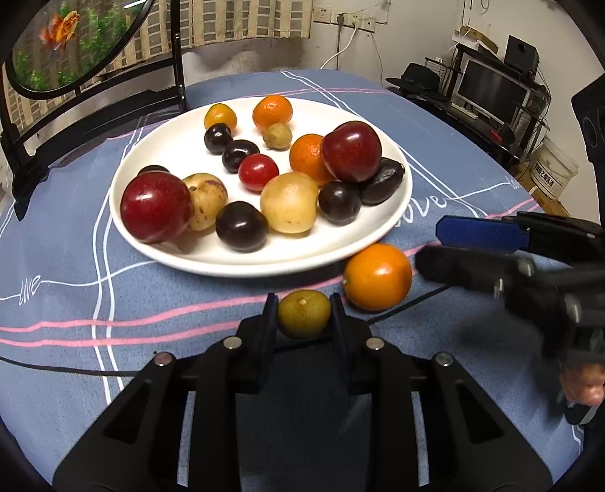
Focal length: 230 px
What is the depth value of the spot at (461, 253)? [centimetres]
7.8 centimetres
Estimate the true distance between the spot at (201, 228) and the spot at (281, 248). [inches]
2.1 inches
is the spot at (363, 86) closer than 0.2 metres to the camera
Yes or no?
no
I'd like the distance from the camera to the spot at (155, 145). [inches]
7.4 inches
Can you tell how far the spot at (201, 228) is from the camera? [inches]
5.3 inches
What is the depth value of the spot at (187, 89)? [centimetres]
37.8 centimetres
